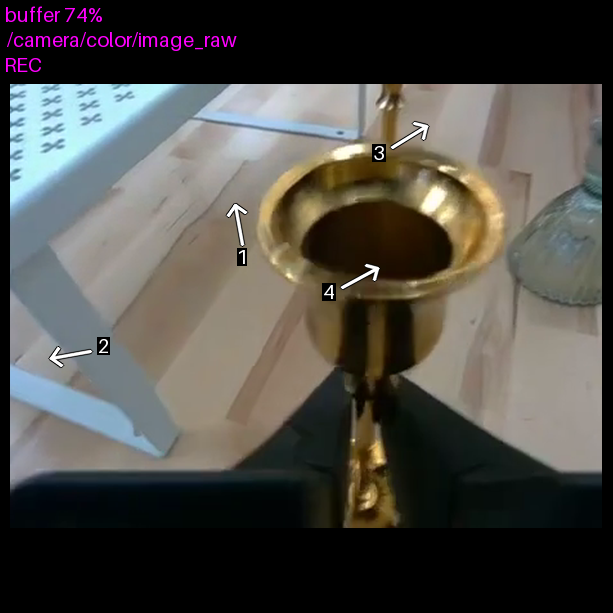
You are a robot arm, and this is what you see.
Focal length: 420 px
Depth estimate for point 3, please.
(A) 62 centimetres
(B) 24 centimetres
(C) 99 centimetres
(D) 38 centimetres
(D) 38 centimetres
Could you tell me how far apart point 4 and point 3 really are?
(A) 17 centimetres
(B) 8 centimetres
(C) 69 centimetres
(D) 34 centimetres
(D) 34 centimetres
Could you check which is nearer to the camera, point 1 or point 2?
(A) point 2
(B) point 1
(A) point 2
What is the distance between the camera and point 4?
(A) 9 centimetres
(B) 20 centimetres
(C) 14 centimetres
(A) 9 centimetres
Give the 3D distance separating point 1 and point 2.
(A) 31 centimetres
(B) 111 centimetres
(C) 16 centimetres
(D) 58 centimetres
(C) 16 centimetres
